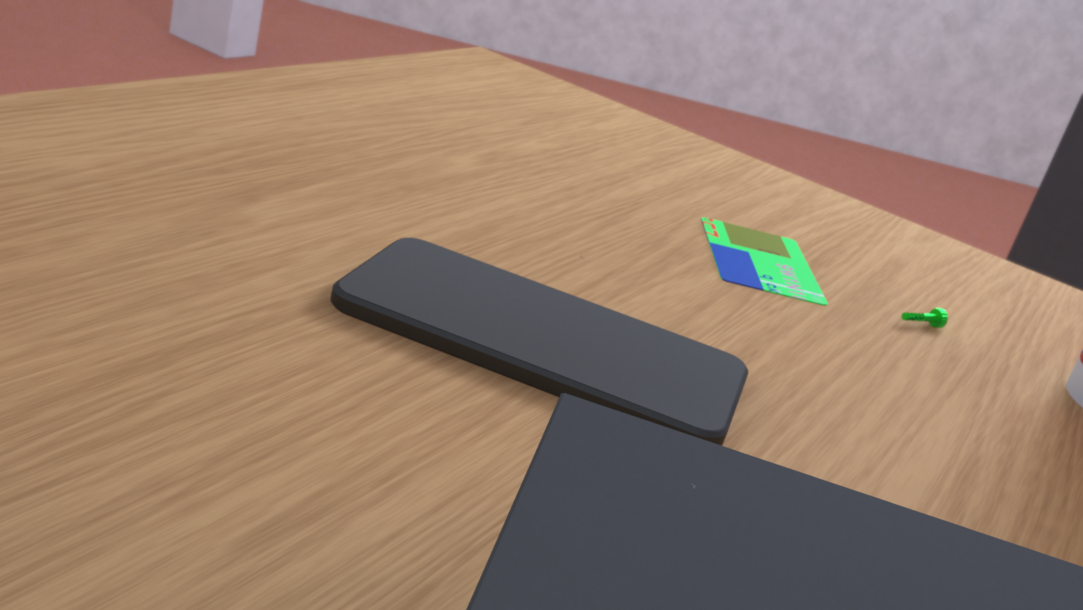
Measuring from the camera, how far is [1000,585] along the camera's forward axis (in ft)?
0.821

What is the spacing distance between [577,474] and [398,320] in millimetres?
184

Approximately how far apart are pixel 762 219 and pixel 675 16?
325.0 cm

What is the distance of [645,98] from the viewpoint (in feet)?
12.259

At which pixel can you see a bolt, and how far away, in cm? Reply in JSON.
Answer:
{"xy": [932, 317], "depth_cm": 56.7}

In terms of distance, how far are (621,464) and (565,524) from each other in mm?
30

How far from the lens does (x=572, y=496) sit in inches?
9.39

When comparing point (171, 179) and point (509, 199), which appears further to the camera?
point (509, 199)

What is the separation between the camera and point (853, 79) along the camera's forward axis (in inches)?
152.43

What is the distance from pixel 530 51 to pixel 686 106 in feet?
1.771

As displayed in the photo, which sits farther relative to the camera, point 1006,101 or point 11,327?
point 1006,101

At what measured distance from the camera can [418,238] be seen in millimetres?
485

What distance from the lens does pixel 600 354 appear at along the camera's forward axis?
43.1 centimetres

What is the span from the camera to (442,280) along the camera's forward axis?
0.454m

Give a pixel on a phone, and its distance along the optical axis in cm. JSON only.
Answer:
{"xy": [544, 337], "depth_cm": 43.2}

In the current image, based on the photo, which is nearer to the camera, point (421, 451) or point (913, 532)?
point (913, 532)

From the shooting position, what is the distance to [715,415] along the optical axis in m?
0.410

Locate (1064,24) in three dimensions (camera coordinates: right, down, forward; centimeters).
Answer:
(170.6, -91.6, 380.9)

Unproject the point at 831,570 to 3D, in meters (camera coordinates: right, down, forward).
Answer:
(0.059, 0.054, 0.239)
